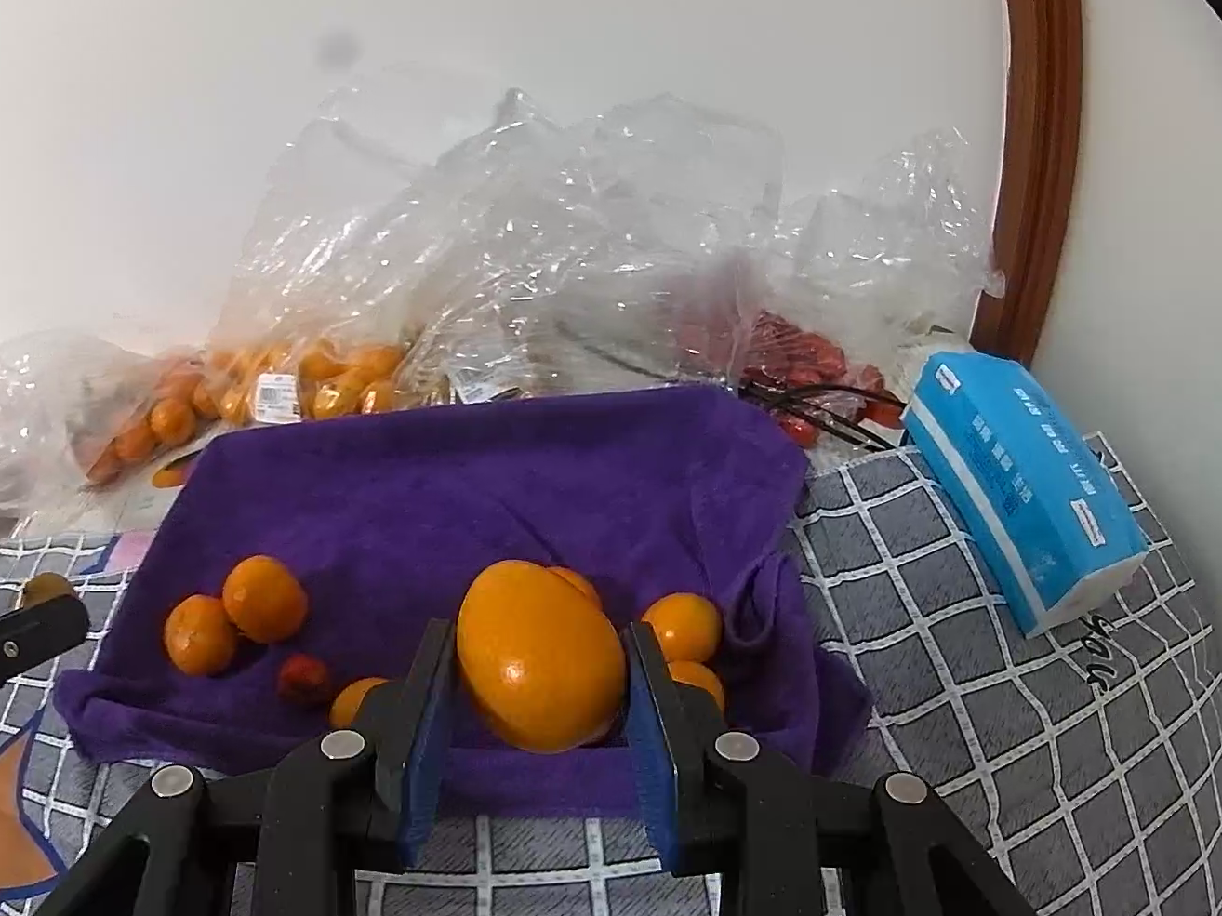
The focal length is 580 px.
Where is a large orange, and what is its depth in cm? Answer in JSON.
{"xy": [541, 666], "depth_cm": 9.8}
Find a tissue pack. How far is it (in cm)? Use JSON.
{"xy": [1023, 492], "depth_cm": 19.9}
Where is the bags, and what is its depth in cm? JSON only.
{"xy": [549, 250], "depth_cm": 29.9}
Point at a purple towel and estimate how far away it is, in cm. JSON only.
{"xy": [493, 492], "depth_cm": 32.1}
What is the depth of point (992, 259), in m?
0.385
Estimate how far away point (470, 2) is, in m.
0.288
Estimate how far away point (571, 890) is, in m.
0.173
